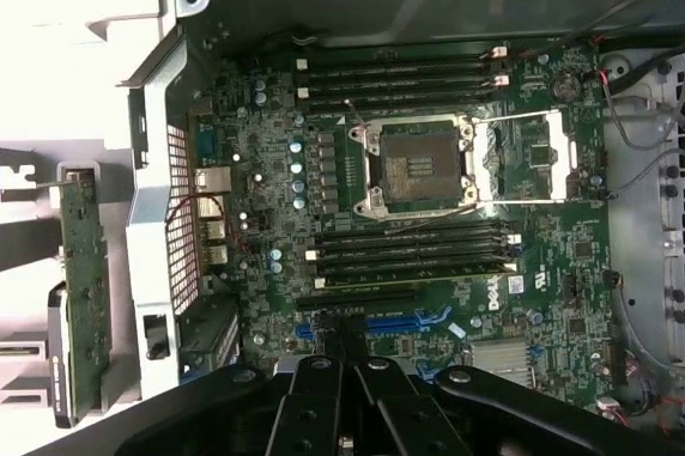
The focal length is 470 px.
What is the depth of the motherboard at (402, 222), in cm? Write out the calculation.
Actual size ≈ 23.4 cm
Edge pixels: (395, 47), (409, 359)
Size in the image = √((409 − 395)² + (359 − 47)²) = 312 px
Distance = focal length × actual size ÷ size in the image = 470 × 23.4 ÷ 312 = 35.2 cm
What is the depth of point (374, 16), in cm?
28.4
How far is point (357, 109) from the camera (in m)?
0.348
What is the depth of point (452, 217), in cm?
35.1
